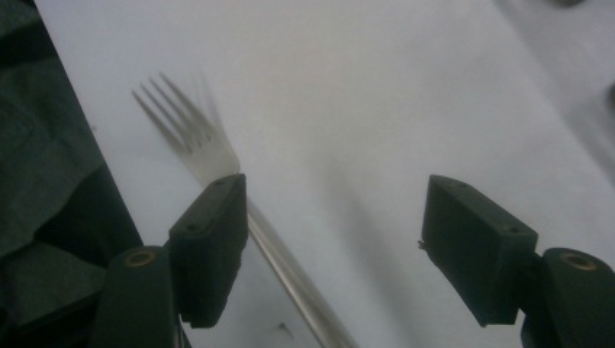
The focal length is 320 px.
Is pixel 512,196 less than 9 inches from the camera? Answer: Yes.
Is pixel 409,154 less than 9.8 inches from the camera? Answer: Yes.
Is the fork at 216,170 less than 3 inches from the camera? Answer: No.
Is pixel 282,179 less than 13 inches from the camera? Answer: Yes.
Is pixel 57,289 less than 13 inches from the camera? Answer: Yes.
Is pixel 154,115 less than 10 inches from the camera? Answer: Yes.
